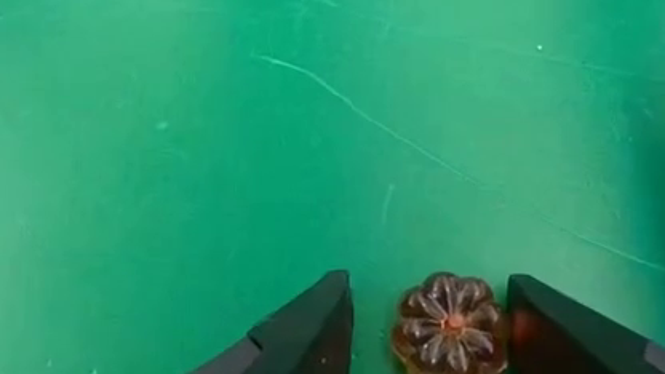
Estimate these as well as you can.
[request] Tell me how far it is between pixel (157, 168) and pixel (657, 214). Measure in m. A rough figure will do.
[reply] 0.12 m.
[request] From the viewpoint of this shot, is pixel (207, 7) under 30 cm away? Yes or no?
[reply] Yes.
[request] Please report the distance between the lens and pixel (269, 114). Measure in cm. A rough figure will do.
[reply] 13 cm.
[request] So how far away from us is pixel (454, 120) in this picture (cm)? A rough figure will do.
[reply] 13 cm.
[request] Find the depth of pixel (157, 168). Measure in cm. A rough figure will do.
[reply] 13 cm.
